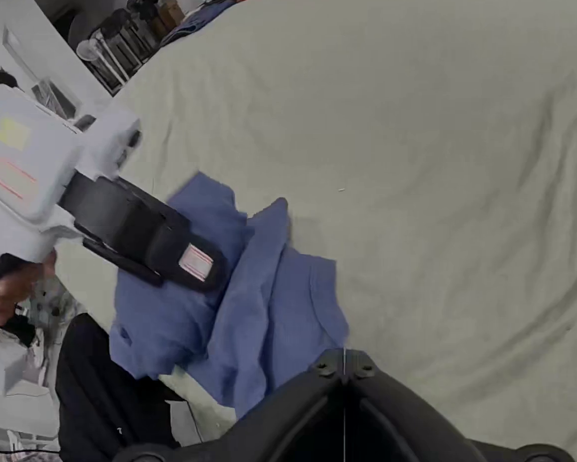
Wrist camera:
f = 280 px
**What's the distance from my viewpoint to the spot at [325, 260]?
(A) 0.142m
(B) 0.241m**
(B)

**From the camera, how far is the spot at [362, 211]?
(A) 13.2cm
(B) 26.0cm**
(B)

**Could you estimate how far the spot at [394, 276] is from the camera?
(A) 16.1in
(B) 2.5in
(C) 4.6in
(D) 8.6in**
(D)

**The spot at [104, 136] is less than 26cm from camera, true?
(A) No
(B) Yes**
(B)

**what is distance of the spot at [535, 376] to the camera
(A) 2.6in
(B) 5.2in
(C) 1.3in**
(B)

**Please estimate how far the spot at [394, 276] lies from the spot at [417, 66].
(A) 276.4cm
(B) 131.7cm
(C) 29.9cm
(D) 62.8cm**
(C)

